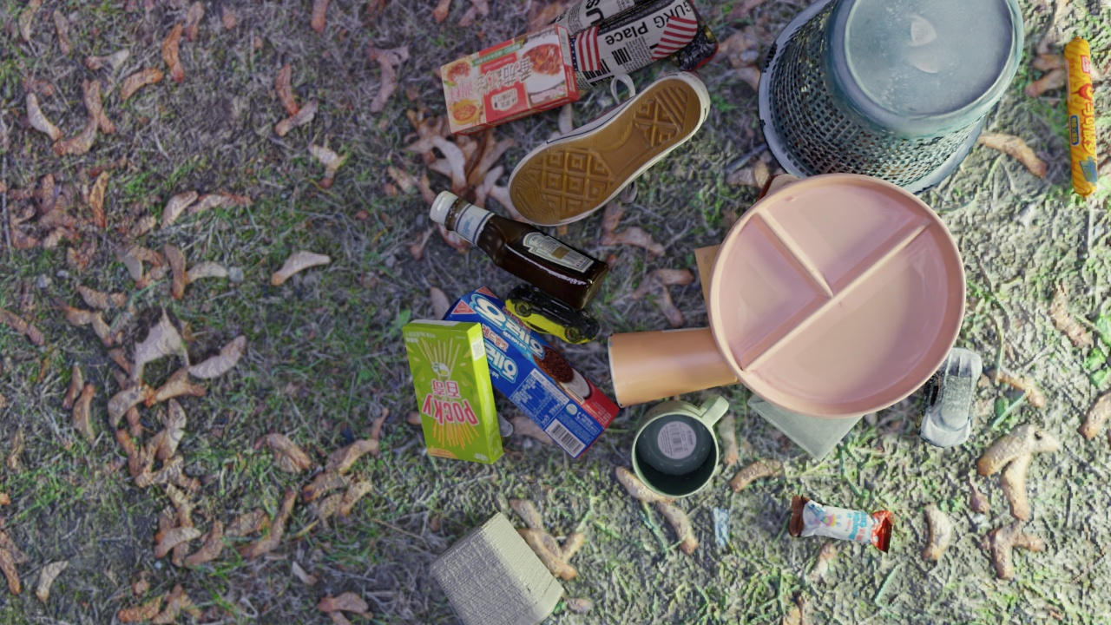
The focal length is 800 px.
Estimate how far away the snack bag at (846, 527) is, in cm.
82.5
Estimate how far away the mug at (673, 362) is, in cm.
81.9
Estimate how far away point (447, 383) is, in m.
0.83
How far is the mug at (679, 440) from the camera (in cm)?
80.7
